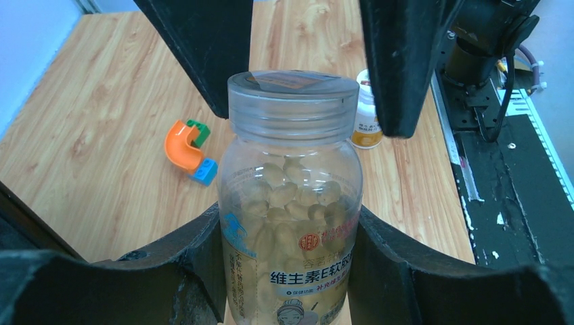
How far off is the spot at x=311, y=242 from whoever took this picture, in centimeters? Just the number. Answer: 8.5
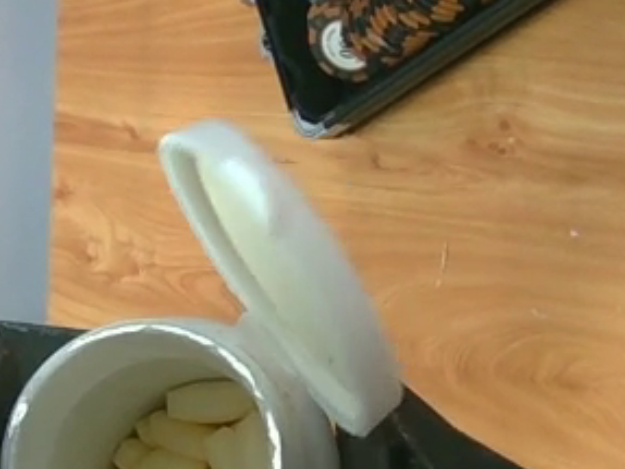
How far off is the spot at x=190, y=238 from whoever took this picture, in centimeters? Just the number. Answer: 60.5
